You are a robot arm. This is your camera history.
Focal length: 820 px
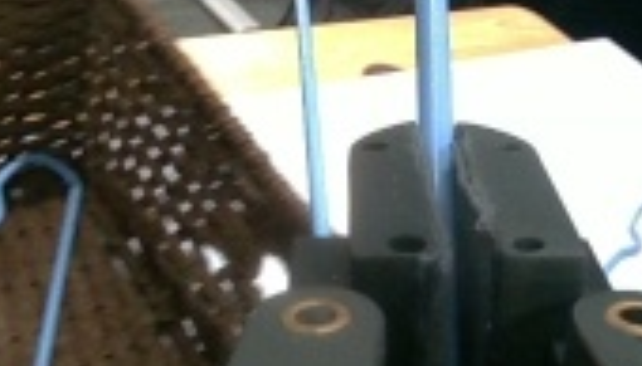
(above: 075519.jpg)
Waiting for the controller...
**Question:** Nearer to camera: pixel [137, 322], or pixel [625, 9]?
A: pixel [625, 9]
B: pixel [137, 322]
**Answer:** B

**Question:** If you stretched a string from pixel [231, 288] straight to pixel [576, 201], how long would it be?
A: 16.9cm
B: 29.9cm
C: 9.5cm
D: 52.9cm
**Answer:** B

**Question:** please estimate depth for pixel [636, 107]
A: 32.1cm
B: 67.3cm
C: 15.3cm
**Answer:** B

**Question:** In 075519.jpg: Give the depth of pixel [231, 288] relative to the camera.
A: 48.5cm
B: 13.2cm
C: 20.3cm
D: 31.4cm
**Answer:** D

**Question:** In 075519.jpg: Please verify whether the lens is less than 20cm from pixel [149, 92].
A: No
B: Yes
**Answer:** A

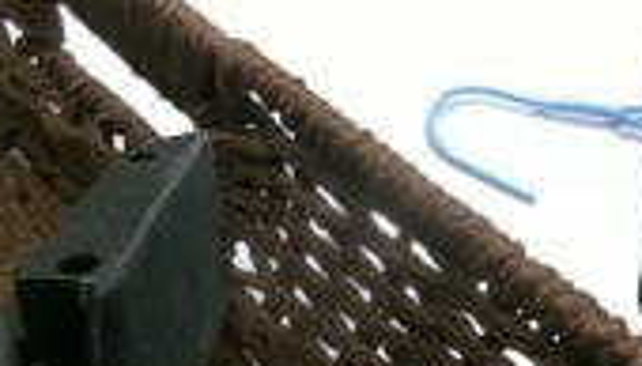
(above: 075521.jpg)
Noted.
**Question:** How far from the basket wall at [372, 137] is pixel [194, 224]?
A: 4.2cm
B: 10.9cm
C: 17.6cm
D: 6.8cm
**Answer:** D

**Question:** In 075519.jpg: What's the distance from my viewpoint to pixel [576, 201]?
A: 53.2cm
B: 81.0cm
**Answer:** A

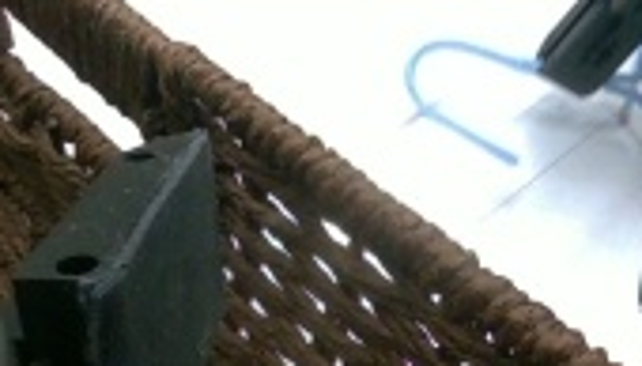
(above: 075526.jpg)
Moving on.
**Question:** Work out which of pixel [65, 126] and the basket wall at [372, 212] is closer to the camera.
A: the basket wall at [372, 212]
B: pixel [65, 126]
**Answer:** A

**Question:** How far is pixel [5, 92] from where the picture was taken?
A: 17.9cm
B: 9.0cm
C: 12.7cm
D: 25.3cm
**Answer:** D

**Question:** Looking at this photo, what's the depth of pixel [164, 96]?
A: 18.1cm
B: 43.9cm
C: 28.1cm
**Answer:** A

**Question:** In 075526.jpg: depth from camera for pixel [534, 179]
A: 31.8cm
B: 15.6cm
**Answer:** A

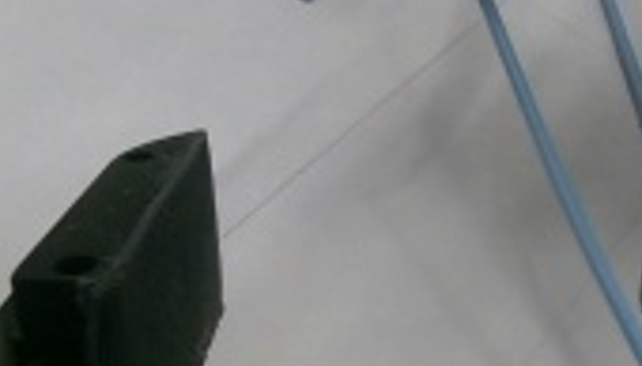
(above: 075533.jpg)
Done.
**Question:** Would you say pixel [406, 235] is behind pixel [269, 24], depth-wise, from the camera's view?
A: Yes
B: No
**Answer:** B

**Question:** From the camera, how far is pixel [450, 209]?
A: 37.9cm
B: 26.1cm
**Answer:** B

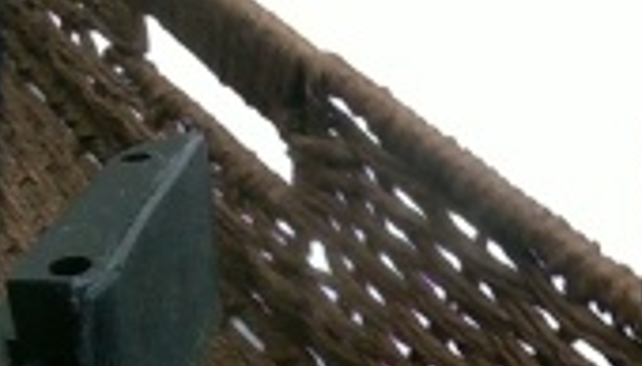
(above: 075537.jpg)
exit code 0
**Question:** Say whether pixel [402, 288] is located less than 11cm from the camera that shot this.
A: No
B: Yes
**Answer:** A

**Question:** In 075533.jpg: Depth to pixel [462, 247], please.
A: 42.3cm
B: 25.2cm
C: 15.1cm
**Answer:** B

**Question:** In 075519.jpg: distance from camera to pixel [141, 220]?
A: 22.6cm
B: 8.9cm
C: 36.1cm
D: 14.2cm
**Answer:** C

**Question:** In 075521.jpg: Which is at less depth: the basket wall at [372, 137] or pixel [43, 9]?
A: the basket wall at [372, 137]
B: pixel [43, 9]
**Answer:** A

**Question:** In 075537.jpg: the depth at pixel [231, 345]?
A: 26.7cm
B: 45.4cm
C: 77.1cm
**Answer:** A

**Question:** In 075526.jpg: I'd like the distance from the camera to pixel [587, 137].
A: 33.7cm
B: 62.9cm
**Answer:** A

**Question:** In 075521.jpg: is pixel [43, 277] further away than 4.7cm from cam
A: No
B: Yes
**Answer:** B

